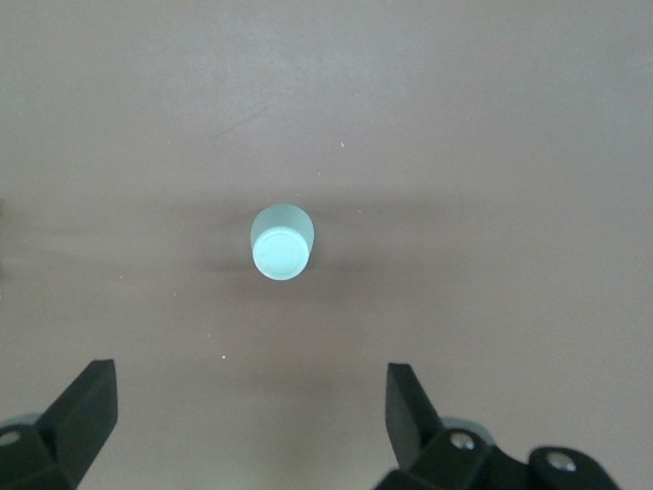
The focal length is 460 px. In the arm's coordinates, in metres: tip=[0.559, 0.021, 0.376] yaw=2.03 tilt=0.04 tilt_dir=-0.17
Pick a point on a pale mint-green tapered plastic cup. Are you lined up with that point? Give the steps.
Pale mint-green tapered plastic cup: pixel (281, 228)
Going straight down, the gripper lands at: (279, 221)
Error right in the image: about 0.002 m
Error up in the image: about -0.004 m
Image right, in the arm's axes = (cos(yaw), sin(yaw)) = (cos(2.03), sin(2.03)) = (-0.443, 0.896)
Image up, in the arm's axes = (-sin(yaw), cos(yaw)) = (-0.896, -0.443)
Move = error right * image right + error up * image up = 0.002 * (-0.443, 0.896) + (-0.004) * (-0.896, -0.443) = (0.003, 0.004) m
Goal = tip + move = (0.559, 0.021) + (0.003, 0.004) = (0.562, 0.025) m
Length of the move = sqrt(0.003^2 + 0.004^2) = 0.005 m
Lined up (within 0.02 m)? 0.005 < 0.02, so yes
